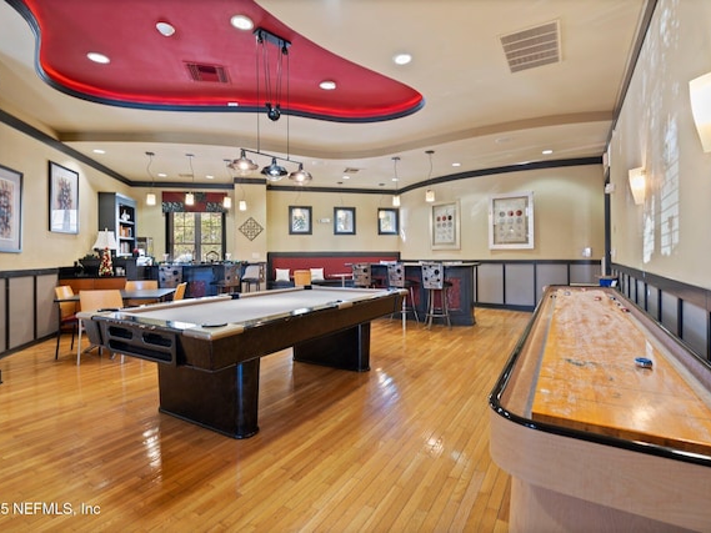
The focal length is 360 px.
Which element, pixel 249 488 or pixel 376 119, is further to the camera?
pixel 376 119

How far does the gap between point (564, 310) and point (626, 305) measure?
605 millimetres

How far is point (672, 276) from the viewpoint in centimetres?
218

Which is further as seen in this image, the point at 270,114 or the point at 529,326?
the point at 270,114

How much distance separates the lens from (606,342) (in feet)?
5.41

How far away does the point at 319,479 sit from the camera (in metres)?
2.05

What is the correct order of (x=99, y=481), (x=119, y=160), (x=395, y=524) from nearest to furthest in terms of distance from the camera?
(x=395, y=524)
(x=99, y=481)
(x=119, y=160)

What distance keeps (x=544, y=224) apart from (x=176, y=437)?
7.53 meters

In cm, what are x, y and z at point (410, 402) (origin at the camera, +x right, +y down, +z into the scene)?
(48, 117, 309)

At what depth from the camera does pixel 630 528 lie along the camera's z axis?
0.84 meters

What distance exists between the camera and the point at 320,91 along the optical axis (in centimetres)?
507

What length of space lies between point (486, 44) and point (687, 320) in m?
2.92

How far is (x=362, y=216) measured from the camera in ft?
34.1

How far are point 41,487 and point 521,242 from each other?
8036mm

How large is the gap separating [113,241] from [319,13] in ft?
18.1

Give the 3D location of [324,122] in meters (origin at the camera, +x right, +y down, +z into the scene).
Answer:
(-0.49, -2.28, 5.73)

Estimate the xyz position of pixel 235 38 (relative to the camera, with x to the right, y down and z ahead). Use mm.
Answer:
(-1221, -2336, 3707)

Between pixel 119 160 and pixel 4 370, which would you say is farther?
pixel 119 160

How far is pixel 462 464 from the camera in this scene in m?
2.17

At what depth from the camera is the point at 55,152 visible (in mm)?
5848

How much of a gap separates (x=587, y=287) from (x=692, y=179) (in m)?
2.52

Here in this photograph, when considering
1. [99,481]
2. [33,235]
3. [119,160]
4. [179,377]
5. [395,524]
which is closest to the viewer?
[395,524]

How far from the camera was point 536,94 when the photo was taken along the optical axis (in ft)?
14.9
